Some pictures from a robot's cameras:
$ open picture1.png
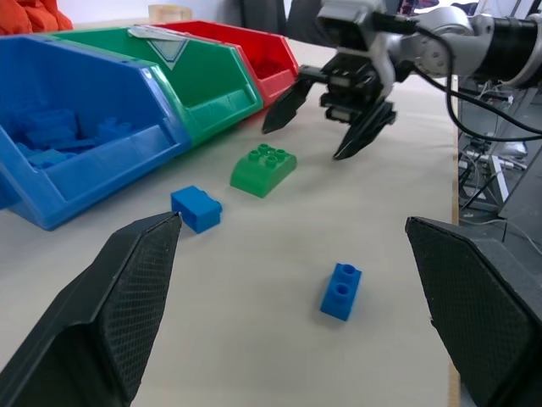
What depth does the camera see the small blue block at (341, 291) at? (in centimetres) Approx. 17.8cm
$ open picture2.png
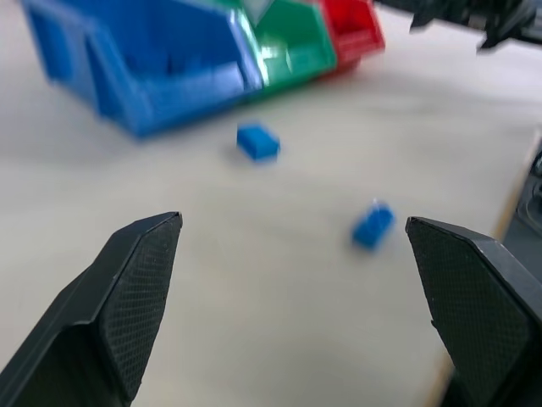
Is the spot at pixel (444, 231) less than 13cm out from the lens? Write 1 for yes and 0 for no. 1
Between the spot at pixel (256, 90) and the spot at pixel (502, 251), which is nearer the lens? The spot at pixel (502, 251)
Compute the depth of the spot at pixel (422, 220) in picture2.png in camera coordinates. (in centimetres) Approx. 9.5cm
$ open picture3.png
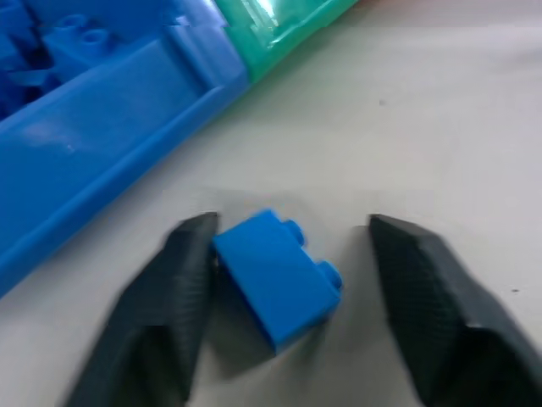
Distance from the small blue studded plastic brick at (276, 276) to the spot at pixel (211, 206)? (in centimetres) Approx. 3.9cm
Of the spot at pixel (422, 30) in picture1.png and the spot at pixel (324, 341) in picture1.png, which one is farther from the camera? The spot at pixel (422, 30) in picture1.png
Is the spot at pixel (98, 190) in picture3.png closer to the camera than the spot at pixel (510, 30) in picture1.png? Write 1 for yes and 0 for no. 1
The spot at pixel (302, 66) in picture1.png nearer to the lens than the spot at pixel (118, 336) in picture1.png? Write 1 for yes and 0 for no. 0
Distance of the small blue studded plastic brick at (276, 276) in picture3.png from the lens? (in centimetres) Approx. 8.6cm
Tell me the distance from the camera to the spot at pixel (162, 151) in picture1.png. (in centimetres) Approx. 24.2cm
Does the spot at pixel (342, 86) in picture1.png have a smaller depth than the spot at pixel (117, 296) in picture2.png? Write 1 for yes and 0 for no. 0
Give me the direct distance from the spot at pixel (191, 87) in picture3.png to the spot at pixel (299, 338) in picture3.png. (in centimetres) Approx. 7.6cm
